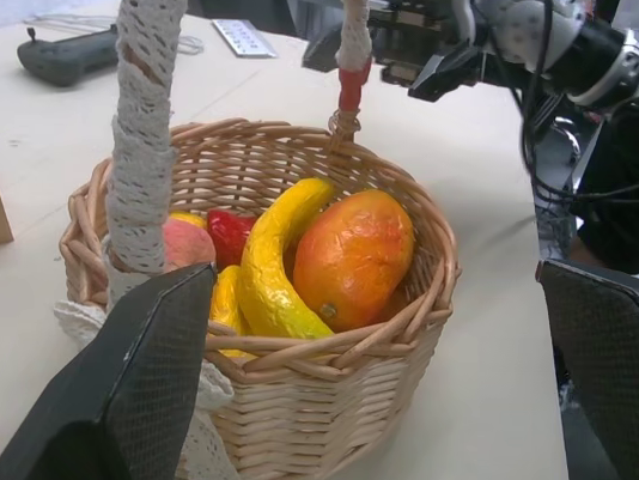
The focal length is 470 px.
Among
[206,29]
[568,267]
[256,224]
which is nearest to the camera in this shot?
[568,267]

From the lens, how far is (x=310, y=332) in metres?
0.20

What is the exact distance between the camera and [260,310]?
21.2 cm

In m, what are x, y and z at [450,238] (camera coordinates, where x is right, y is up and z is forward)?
(0.068, 0.001, 0.246)

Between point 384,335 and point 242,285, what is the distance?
0.287ft

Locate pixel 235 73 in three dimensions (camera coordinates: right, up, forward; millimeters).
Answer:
(-118, 232, 659)

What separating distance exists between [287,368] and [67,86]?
1.727ft

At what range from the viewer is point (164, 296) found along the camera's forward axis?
0.07 meters

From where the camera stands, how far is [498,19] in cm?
34.7

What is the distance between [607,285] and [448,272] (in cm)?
14.7

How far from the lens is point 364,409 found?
188mm

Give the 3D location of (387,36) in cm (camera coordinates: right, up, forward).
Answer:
(4.7, 14.4, 33.2)

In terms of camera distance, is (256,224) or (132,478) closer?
(132,478)

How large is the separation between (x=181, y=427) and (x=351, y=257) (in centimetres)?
15.9

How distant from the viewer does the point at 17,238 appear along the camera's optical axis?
0.34 metres

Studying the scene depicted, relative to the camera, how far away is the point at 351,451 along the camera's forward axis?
208 millimetres

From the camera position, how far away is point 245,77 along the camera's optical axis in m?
0.65

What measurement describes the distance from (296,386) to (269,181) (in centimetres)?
18.4

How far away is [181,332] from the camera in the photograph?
8.0 centimetres

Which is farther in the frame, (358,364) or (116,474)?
(358,364)

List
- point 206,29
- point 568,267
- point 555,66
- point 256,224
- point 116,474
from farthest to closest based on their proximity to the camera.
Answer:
point 206,29 → point 555,66 → point 256,224 → point 568,267 → point 116,474

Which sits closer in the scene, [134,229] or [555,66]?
[134,229]

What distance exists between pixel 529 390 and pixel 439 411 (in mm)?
67
